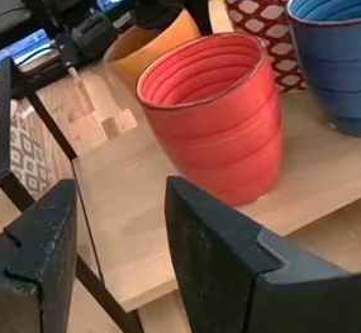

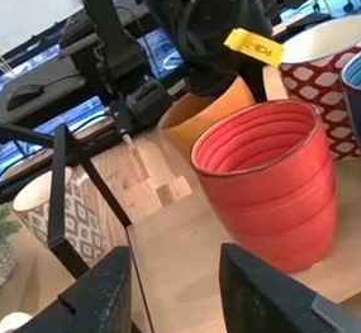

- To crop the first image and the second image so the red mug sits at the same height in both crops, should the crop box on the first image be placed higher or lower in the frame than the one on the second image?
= higher
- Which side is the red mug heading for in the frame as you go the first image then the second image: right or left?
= right
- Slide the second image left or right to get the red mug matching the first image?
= left
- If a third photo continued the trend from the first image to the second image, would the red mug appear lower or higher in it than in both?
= lower
